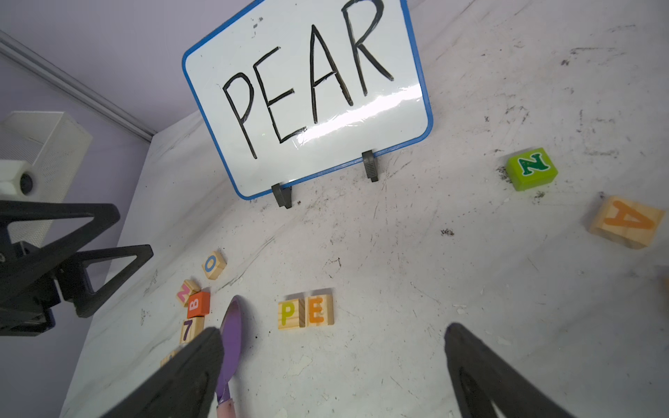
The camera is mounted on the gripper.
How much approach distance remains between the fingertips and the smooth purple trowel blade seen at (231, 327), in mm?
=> 140 millimetres
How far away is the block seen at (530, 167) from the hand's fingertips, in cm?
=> 24.4 centimetres
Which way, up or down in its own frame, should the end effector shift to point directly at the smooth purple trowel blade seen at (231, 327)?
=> down
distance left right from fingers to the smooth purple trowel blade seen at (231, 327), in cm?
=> 12.9 centimetres left
